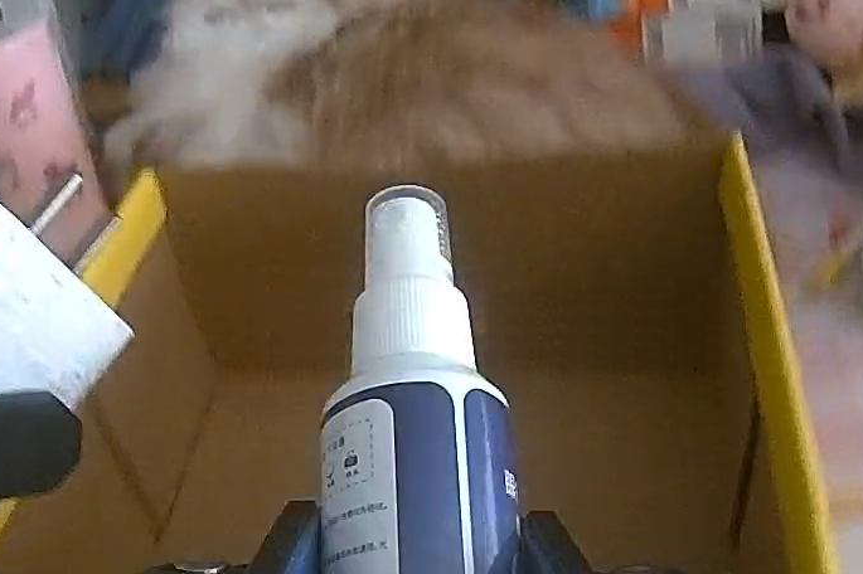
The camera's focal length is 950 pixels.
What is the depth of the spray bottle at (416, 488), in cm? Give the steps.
True size ≈ 2.8 cm
Edges: (321, 489), (519, 487)
Size in the image = √((519 - 321)² + (489 - 487)²) = 198 px
Distance = focal length · true size / size in the image = 950 · 2.8 / 198 = 13.4 cm
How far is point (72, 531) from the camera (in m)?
0.30
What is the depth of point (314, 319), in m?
0.41
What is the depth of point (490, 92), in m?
0.45
